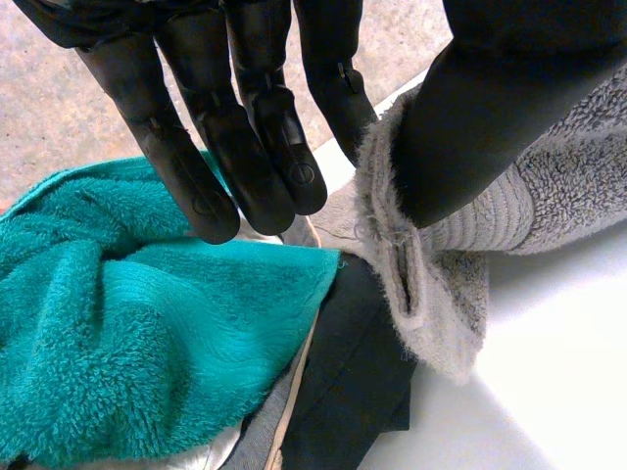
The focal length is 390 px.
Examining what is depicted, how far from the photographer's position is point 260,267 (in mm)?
237

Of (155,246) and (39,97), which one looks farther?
(39,97)

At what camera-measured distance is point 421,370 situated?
198 millimetres

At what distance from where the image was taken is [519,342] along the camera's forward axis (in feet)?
0.612

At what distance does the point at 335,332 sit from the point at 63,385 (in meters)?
0.112

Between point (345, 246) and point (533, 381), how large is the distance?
0.131 meters

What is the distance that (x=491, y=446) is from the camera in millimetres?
162

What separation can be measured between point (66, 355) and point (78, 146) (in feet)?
1.436

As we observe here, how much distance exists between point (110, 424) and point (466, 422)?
0.147 metres

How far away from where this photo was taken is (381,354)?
186mm

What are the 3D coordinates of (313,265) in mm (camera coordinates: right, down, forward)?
(0, 17, 233)

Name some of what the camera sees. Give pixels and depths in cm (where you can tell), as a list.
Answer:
- crumpled teal terry towel [128, 324]: 16.1 cm
- long grey terry towel [431, 295]

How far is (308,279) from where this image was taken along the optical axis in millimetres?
225

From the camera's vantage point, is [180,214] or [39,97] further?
[39,97]

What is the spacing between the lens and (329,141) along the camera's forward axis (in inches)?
22.58

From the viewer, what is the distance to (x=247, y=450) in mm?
153

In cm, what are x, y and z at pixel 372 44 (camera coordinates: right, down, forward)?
(8.6, -28.5, 56.1)

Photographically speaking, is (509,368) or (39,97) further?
(39,97)
